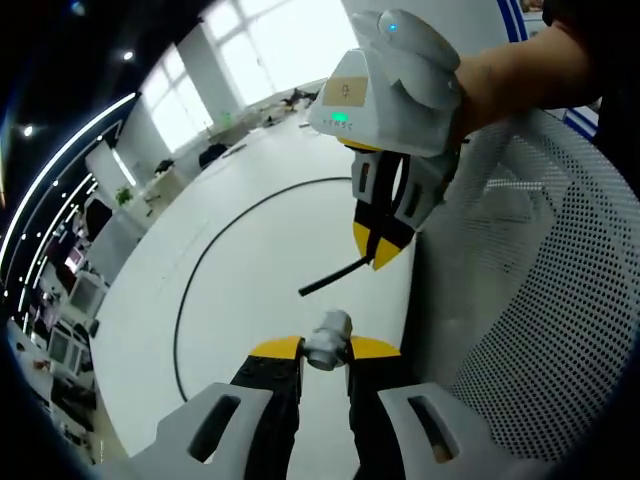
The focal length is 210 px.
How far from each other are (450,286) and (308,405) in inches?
8.86

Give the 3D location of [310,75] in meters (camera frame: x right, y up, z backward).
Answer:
(-0.136, 1.772, -1.745)

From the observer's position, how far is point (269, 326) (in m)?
0.278

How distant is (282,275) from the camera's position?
13.27 inches

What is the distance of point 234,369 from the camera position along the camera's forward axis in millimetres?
243

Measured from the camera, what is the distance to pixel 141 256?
0.641m

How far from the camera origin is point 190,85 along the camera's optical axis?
79.48 inches

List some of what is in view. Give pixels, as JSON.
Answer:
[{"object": "small grey cable gland", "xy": [329, 341]}]

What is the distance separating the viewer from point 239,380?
0.202 feet

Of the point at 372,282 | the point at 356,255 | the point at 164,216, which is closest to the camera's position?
the point at 372,282

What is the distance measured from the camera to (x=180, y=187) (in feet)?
9.058

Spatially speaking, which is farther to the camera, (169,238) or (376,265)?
(169,238)

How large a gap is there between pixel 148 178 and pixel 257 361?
230.73 inches

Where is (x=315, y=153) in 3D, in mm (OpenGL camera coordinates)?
(-25, 285, -644)

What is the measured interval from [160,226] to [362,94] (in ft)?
3.377

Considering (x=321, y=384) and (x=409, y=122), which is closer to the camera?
(x=409, y=122)

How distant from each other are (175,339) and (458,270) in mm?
497

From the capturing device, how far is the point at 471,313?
0.197 m
